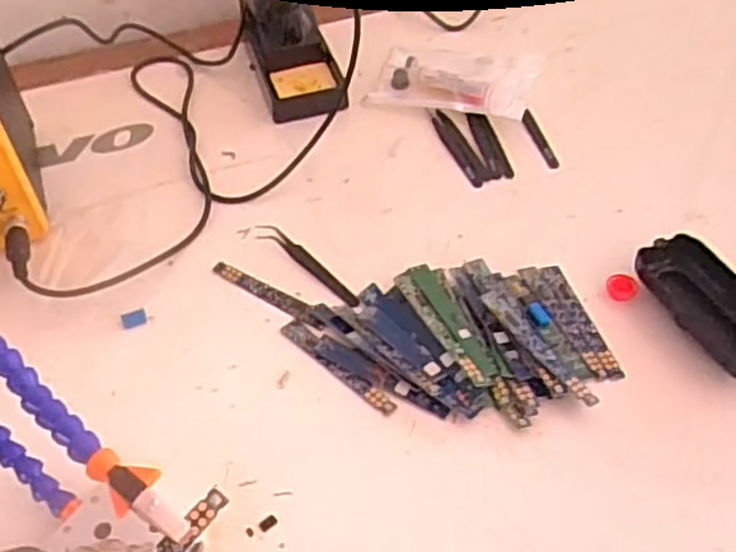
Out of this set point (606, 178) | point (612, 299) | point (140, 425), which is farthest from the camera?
point (606, 178)

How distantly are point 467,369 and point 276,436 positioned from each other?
0.422 feet

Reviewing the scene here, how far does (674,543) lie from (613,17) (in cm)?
52.5

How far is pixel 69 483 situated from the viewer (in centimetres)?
44.4

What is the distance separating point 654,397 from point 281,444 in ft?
0.782

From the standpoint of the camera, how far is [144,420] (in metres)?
0.490

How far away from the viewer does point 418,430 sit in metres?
0.485

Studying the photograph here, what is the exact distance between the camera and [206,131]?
670 mm

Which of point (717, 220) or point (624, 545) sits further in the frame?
point (717, 220)

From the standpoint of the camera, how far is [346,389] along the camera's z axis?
502 mm

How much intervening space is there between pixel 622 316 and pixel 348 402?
0.646ft

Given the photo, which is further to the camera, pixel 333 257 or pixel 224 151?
pixel 224 151

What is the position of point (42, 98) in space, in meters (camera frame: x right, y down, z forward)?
(-0.307, -0.167, 0.719)

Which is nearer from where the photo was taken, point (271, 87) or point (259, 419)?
point (259, 419)

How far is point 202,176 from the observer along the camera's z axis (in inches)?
24.95

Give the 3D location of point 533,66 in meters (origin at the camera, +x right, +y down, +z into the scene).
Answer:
(0.152, -0.193, 0.717)

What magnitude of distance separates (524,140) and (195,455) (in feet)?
1.237

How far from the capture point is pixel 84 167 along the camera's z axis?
0.655 m

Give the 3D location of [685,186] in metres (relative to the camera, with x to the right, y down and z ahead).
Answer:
(0.251, -0.071, 0.618)

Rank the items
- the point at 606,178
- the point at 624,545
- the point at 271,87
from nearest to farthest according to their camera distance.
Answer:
the point at 624,545 < the point at 606,178 < the point at 271,87

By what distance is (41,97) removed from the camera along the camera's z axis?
719 mm

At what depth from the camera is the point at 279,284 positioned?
1.849 feet

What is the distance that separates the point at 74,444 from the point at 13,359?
0.063 metres
